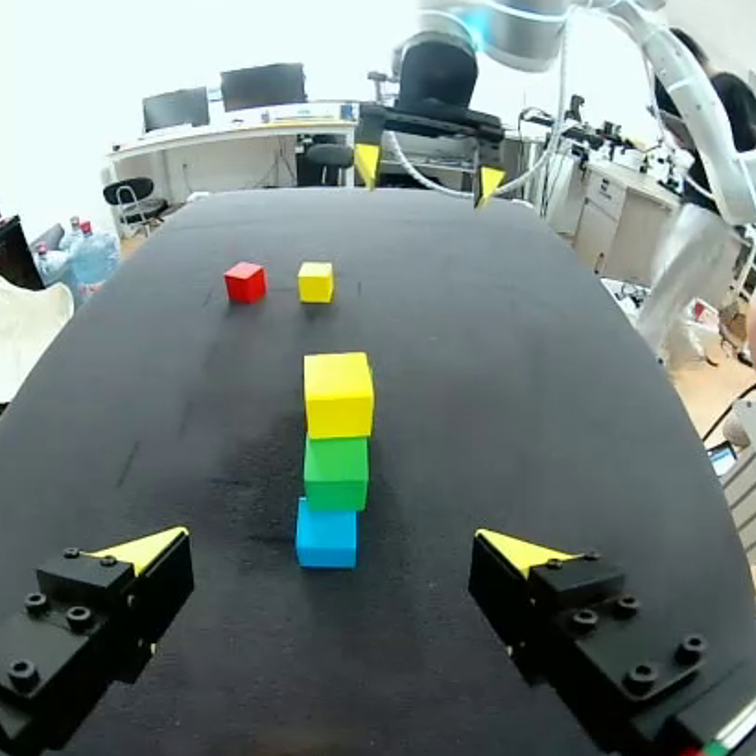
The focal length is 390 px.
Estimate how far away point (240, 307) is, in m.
0.389
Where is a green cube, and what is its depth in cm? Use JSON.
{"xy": [334, 463], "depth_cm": 18.5}
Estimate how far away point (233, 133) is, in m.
2.005
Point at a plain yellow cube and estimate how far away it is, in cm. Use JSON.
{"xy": [314, 273], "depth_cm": 37.0}
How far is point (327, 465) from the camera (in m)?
0.184
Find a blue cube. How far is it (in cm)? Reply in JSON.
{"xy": [325, 533], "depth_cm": 18.8}
